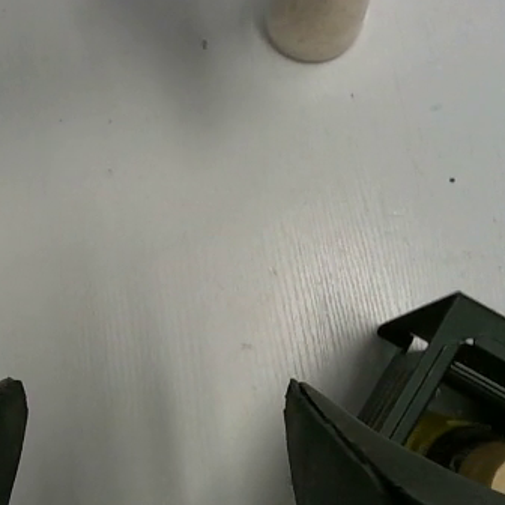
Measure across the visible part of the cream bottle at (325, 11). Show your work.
True size ≈ 6.0 cm
Opposite edges: (265, 11), (365, 11)
Apparent size = 365 − 265 = 100 px
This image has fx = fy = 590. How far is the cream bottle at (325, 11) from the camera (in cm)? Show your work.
Distance = focal length × true size / apparent size = 590 × 6.0 / 100 = 35.4 cm
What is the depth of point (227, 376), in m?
0.362
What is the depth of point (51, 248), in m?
0.382
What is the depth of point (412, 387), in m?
0.225
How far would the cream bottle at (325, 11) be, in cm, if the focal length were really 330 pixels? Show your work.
Distance = focal length × true size / apparent size = 330 × 6.0 / 100 = 19.8 cm
